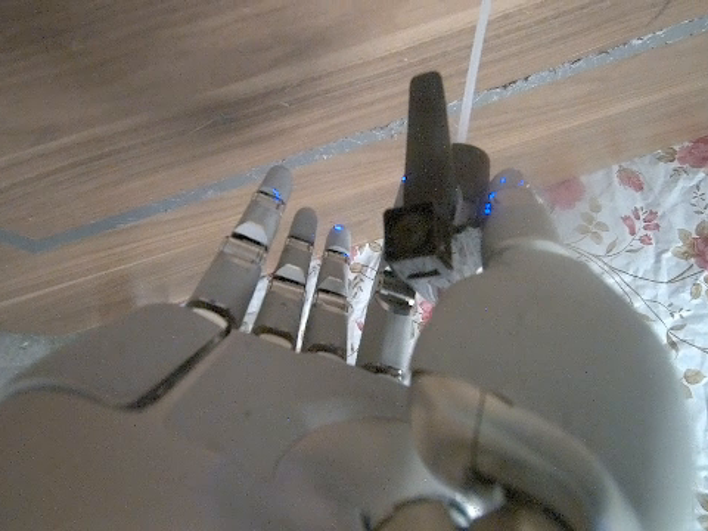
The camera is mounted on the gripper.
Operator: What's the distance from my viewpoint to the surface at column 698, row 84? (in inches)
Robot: 13.8 in
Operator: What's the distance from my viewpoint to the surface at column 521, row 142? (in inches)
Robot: 14.3 in
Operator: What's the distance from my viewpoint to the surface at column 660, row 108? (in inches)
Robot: 14.8 in
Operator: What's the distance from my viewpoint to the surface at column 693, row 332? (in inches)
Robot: 16.9 in
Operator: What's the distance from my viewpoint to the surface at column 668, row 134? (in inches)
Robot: 18.1 in
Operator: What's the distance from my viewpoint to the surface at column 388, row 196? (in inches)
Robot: 15.7 in
